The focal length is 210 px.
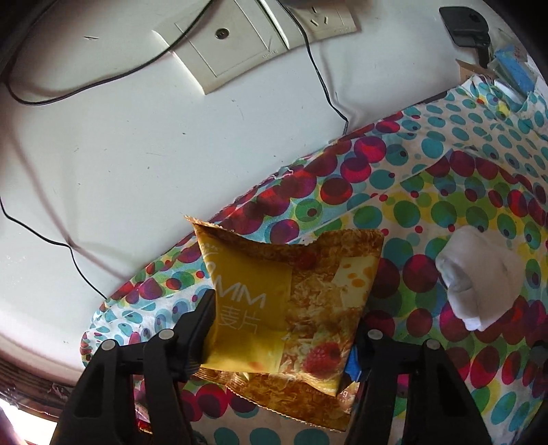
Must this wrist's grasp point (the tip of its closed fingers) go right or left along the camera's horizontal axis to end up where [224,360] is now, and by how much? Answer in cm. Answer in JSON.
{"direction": "left", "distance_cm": 1.9}

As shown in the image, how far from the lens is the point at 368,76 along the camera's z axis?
166 millimetres

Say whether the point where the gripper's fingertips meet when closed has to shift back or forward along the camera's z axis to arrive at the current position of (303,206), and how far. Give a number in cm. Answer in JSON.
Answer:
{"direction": "forward", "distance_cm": 5.7}

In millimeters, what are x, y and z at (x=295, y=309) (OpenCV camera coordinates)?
(11, 33, 90)

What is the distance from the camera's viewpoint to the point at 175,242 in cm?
24.8

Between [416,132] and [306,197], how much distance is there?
15.0cm

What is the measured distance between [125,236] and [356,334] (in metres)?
0.26

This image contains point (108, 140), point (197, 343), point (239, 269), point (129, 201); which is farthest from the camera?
point (129, 201)

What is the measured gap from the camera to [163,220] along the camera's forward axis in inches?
8.71

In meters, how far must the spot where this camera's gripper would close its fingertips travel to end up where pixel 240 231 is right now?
0.08

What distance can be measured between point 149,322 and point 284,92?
28.2cm

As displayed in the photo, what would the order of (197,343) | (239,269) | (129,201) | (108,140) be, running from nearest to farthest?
(197,343) → (239,269) → (108,140) → (129,201)

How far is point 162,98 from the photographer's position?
13.3cm

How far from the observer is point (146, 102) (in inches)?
5.10

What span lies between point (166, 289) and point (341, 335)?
17.6 centimetres

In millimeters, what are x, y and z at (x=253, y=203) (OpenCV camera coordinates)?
(-16, -30, 193)

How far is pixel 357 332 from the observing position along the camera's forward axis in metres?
0.08

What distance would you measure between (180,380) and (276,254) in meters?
0.08

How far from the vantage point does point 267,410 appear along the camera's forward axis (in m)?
0.11

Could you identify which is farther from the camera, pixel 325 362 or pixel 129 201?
pixel 129 201

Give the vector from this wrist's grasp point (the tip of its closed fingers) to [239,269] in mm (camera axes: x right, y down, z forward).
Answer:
(-15, -19, -31)

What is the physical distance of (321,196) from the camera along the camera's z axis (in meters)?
0.18

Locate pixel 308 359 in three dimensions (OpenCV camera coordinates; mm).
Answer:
(16, 52, 78)

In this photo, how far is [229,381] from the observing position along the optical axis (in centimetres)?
11.2

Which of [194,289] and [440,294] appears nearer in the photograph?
[440,294]

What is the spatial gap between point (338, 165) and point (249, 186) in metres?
0.10

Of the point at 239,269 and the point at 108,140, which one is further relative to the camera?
the point at 108,140
